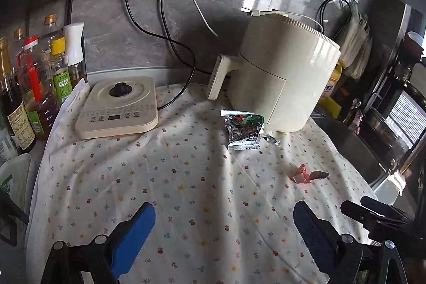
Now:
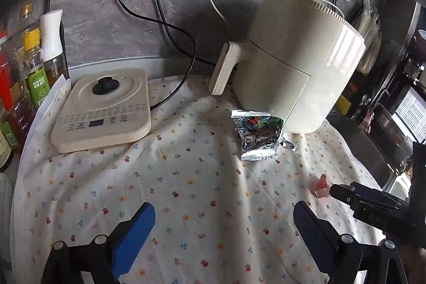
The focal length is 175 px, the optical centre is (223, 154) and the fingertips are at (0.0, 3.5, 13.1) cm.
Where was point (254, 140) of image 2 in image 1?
[240, 134]
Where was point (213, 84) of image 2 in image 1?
[209, 90]
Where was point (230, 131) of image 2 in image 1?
[221, 127]
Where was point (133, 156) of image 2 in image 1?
[143, 142]
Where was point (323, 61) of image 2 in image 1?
[300, 69]
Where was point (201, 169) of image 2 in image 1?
[195, 154]
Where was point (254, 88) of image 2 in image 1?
[243, 93]
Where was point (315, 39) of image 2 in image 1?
[291, 51]
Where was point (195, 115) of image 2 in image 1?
[193, 115]
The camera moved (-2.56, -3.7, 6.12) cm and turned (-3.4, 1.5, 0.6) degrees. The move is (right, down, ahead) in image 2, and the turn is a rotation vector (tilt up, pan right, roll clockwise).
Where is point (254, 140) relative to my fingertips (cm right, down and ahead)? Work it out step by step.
Match in image 1: (240, 134)
Lens distortion: small
Corrected for the turn = (240, 134) rotated by (3.4, -1.5, -0.6) degrees = (235, 123)
Disparity in x = 235 − 254 = -19 px
Pixels from centre = 235 − 223 = 12 px
Depth = (focal length × move right − pixels from centre × move ahead) ÷ disparity = (175 × (-2.56) − 12 × 6.12) ÷ (-19) = (-448 − 73.44) ÷ (-19) = -521.44 ÷ (-19) = 27.4 cm
Right of the camera = (x − centre x) × depth ÷ focal length = (254 − 223) × 27.4 ÷ 175 = 4.9 cm
Down from the camera = (y − centre y) × depth ÷ focal length = (140 − 154) × 27.4 ÷ 175 = -2.2 cm
From the fingertips = (right, down, depth) − fingertips = (4.9, -2.2, 27.4) − (0.0, 3.5, 13.1) = (4.9, -5.7, 14.3) cm
Is that point where the fingertips would close? no
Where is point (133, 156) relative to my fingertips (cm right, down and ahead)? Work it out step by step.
Match in image 1: (143, 142)
Lens distortion: significant, but it mostly cancels in the depth
Corrected for the turn = (143, 142) rotated by (3.4, -1.5, -0.6) degrees = (137, 132)
Disparity in y = 132 − 156 = -24 px
Pixels from centre = 132 − 154 = -22 px
Depth = (focal length × move down − pixels from centre × move ahead) ÷ disparity = (175 × (-3.7) − (-22) × 6.12) ÷ (-24) = (-647.5 − (-134.64)) ÷ (-24) = -512.86 ÷ (-24) = 21.4 cm
Right of the camera ≈ -12.1 cm
Down from the camera ≈ 0.2 cm
From the fingertips = (right, down, depth) − fingertips = (-12.1, 0.2, 21.4) − (0.0, 3.5, 13.1) = (-12.1, -3.3, 8.3) cm
Is that point where the fingertips would close? no
